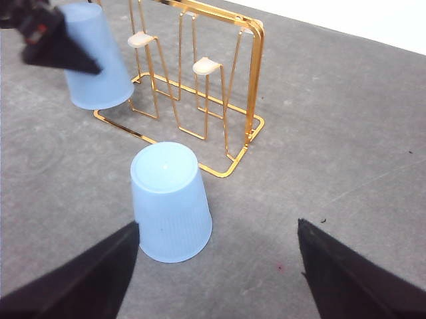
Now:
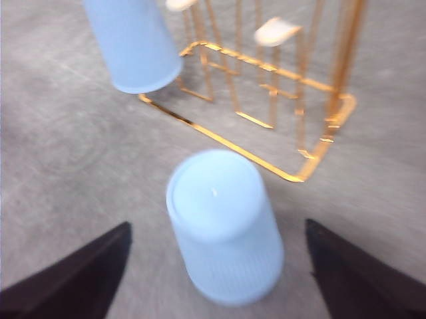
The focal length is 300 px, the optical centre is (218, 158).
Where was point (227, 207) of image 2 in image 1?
[172, 175]
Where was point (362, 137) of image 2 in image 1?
[269, 146]
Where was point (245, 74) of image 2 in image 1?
[184, 100]
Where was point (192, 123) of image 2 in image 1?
[141, 135]
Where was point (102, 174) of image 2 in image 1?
[60, 175]
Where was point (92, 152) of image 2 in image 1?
[50, 158]
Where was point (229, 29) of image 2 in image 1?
[171, 65]
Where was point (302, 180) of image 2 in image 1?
[227, 175]
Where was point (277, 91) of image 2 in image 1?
[209, 112]
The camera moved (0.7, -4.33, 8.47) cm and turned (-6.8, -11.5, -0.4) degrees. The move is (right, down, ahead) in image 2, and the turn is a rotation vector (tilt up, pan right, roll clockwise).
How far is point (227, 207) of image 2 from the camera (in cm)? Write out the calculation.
Match in image 1: (172, 175)
Lens distortion: small
Corrected for the turn = (172, 175) rotated by (6.8, 11.5, 0.4) degrees = (233, 139)
Parallax in y = 139 - 207 = -68 px
Pixels from centre = 139 - 158 = -19 px
Depth = (focal length * move down - pixels from centre * move ahead) / parallax = (300 * (-4.33) - (-19) * 8.47) / (-68) = (-1299 - (-160.93)) / (-68) = -1138.07 / (-68) = 16.7 cm
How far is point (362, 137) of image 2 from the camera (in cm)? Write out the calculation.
Match in image 1: (269, 146)
Lens distortion: small
Corrected for the turn = (269, 146) rotated by (6.8, 11.5, 0.4) degrees = (335, 109)
Parallax in y = 109 - 137 = -28 px
Pixels from centre = 109 - 158 = -49 px
Depth = (focal length * move down - pixels from centre * move ahead) / parallax = (300 * (-4.33) - (-49) * 8.47) / (-28) = (-1299 - (-415.03)) / (-28) = -883.97 / (-28) = 31.6 cm
